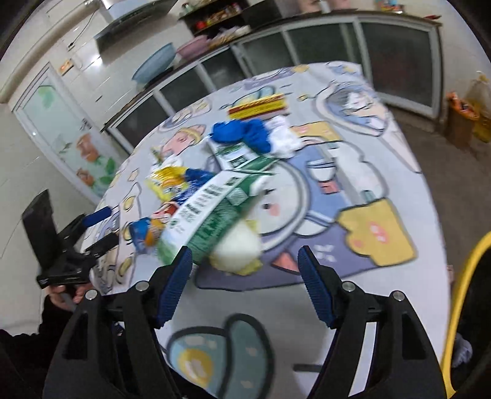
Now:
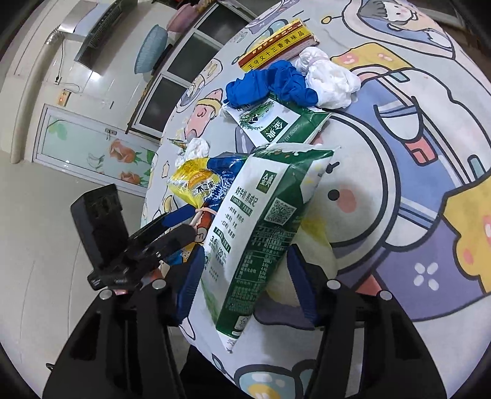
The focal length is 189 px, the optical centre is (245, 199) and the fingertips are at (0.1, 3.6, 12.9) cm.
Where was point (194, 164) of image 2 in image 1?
[173, 170]
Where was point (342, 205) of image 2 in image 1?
[271, 212]
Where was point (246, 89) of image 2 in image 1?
[227, 131]
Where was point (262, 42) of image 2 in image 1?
[250, 102]
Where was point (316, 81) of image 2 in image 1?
[274, 138]
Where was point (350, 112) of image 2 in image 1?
[289, 162]
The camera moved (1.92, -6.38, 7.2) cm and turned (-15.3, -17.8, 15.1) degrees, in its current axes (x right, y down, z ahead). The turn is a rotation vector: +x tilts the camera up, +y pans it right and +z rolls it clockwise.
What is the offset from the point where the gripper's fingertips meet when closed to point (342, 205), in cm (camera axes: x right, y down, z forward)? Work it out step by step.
Match in image 1: (271, 212)
Lens distortion: small
With the camera's turn undone = (271, 212) rotated by (15.3, 17.8, -15.1) degrees = (333, 143)
Parallax in y = 143 - 205 = -62 px
Pixels from centre = 143 - 199 = -56 px
Depth = (focal length * move down - pixels from centre * move ahead) / parallax = (189 * (-6.38) - (-56) * 7.2) / (-62) = (-1205.82 - (-403.2)) / (-62) = -802.62 / (-62) = 12.9 cm
Right of the camera: about 7.3 cm
Down from the camera: about 0.4 cm
From the fingertips = (right, down, depth) - fingertips = (7.3, 0.4, 12.9) - (0.1, 3.6, 12.9) = (7.2, -3.2, 0.0) cm
Between the fingers? no
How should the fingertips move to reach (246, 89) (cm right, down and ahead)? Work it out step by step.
Match in image 1: (227, 131)
Lens distortion: too large to triangulate
Estimated depth: about 19.0 cm
Right of the camera: about 0.1 cm
Down from the camera: about -12.6 cm
From the fingertips = (right, down, depth) - fingertips = (0.1, -12.6, 19.0) - (0.1, 3.6, 12.9) = (0.0, -16.2, 6.1) cm
Between the fingers? no
